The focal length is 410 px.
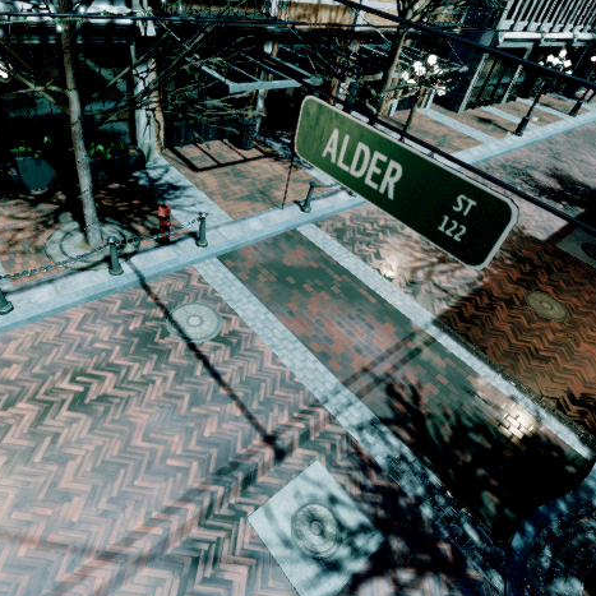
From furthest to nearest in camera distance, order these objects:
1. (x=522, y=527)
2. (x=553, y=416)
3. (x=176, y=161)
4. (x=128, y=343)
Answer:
(x=176, y=161), (x=553, y=416), (x=128, y=343), (x=522, y=527)

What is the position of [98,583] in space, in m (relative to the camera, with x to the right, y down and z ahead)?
(-2.29, 3.26, 4.70)

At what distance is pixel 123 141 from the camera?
10.9 m

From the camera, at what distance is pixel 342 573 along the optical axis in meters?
5.32

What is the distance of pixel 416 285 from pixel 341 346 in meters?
3.06

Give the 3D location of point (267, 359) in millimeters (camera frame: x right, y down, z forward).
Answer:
(-578, 1105, 7485)

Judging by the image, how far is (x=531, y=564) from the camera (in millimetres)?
5887

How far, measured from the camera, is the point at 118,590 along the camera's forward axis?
470 cm

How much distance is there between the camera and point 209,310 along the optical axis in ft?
26.3

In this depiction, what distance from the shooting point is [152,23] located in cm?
894

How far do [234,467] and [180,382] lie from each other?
5.50 feet

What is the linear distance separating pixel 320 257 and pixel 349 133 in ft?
23.6

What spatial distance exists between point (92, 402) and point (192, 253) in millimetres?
3869

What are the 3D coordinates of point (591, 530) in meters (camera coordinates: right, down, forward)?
(4.29, 3.39, 6.37)

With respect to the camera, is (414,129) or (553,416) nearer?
(553,416)

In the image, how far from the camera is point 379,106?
11521 mm

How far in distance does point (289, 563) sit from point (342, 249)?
7.03 meters

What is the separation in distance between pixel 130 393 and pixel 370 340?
4595 millimetres

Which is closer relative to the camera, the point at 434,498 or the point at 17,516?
the point at 17,516

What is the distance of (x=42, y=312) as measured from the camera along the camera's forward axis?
276 inches

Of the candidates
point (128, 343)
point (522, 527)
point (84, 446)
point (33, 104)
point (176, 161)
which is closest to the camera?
point (84, 446)

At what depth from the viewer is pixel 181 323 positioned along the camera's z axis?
765 centimetres

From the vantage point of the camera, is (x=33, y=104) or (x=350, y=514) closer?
(x=350, y=514)
